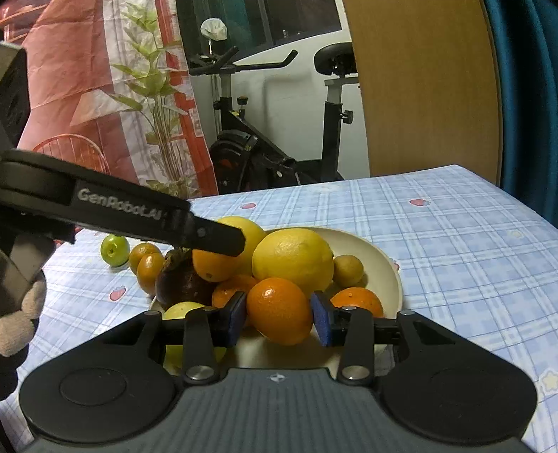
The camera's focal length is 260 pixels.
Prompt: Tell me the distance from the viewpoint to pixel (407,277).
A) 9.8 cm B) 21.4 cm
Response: B)

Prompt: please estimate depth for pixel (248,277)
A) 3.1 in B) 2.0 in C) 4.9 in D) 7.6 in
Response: D)

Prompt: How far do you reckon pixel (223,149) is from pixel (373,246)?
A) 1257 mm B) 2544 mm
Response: A)

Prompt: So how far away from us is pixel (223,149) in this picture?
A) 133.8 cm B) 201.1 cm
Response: A)

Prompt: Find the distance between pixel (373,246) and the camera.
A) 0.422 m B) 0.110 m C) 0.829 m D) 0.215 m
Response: D)

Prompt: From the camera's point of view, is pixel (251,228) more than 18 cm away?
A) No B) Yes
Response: B)

